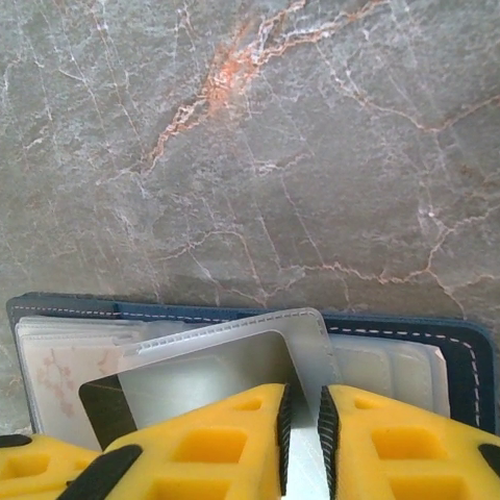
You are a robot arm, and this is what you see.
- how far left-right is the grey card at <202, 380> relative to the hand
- left by 2.8 cm
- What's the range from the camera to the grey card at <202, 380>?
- about 10.5 cm
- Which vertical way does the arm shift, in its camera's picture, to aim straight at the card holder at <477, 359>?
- up
